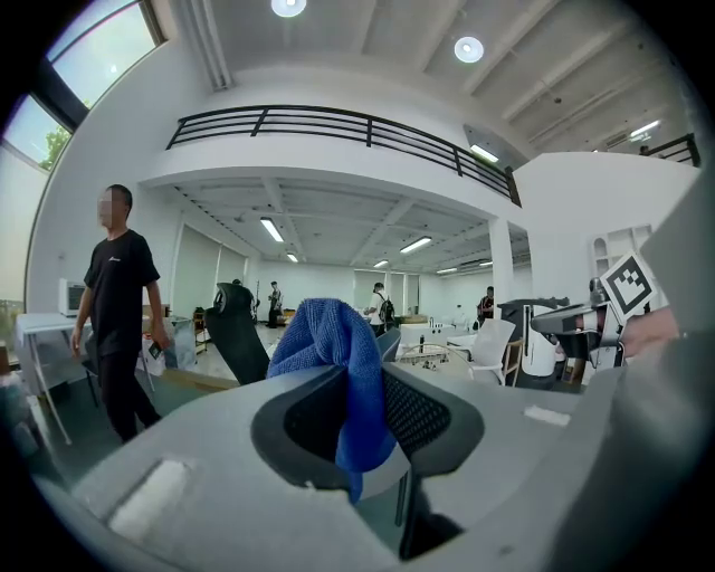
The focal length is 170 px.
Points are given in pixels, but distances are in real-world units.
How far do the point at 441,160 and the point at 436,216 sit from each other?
96.7cm

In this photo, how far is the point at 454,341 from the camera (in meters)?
2.18

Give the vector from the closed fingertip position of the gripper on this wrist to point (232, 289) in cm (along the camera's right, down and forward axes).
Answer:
(-73.7, -1.8, 73.6)

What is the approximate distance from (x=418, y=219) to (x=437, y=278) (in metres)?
2.88

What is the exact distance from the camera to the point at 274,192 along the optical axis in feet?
6.75

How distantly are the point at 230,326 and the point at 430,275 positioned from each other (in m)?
5.46

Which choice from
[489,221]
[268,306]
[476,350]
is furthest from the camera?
[268,306]

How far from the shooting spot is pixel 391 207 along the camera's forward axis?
2.66 m

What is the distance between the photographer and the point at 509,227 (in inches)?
91.99

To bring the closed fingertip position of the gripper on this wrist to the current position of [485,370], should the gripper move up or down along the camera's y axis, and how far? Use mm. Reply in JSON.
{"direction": "down", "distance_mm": 649}

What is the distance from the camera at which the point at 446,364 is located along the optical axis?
1.44 metres

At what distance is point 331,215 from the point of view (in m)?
2.97

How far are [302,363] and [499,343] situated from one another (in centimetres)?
159.9

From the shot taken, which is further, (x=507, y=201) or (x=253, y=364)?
(x=507, y=201)

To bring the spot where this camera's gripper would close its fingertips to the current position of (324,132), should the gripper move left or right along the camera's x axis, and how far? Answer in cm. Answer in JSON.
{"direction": "left", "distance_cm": 45.2}

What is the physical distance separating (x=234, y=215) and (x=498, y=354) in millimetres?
4602

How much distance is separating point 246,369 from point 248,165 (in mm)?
1877

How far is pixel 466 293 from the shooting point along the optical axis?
16.830 ft

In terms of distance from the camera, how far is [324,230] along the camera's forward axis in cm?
385.4

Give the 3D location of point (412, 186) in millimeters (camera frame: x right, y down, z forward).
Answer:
(615, -1129, 1748)

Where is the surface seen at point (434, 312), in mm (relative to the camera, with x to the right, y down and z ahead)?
(2407, 922, 5165)

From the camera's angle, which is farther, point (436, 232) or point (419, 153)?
point (436, 232)

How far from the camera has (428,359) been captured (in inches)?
66.86

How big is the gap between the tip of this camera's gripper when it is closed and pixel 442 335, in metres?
4.69

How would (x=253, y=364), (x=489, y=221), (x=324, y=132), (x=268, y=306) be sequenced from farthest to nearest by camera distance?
(x=268, y=306)
(x=489, y=221)
(x=324, y=132)
(x=253, y=364)

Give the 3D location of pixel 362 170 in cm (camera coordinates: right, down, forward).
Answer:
(3.4, -122.3, 162.5)

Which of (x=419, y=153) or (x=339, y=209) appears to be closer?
(x=419, y=153)
